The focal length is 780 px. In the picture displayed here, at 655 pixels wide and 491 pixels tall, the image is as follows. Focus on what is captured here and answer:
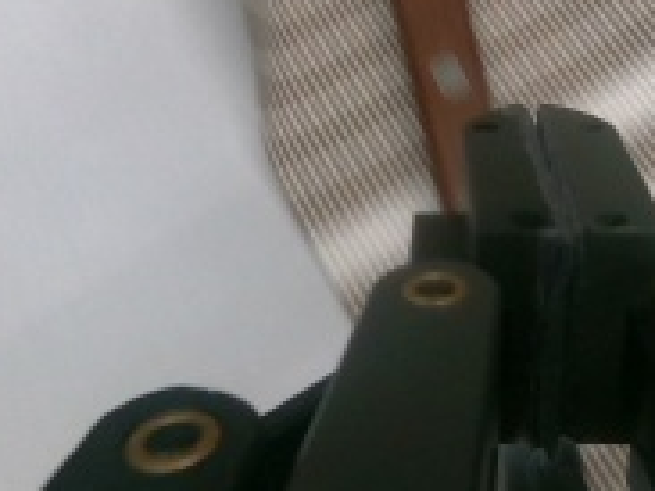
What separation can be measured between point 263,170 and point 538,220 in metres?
0.080

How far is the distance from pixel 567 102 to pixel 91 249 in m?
0.095

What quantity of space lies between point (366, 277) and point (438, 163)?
2.5cm

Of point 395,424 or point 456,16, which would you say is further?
point 456,16

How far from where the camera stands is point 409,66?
0.155 meters

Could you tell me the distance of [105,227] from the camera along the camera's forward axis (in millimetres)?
157

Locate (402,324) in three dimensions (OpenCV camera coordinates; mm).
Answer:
(7, 8, 74)

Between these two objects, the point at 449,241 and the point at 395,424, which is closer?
the point at 395,424

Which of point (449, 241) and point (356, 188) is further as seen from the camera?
point (356, 188)

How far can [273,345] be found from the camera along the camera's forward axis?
0.142 metres

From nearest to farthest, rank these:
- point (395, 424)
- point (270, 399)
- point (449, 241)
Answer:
1. point (395, 424)
2. point (449, 241)
3. point (270, 399)

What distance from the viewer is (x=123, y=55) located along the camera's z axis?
0.170 m

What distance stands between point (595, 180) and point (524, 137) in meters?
0.015

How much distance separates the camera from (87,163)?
0.534 feet

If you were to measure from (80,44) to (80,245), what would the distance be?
0.045m

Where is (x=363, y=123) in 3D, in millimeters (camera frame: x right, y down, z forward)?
(8, -24, 154)

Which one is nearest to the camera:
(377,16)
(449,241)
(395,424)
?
(395,424)

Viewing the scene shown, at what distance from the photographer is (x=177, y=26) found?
17.1 centimetres

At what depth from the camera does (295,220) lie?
0.491 ft

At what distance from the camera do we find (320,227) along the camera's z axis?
0.484ft

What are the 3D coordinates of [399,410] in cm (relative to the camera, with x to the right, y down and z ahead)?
(0.6, 1.3, 6.3)

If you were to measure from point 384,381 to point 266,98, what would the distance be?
0.331ft

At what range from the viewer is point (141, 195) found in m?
0.158
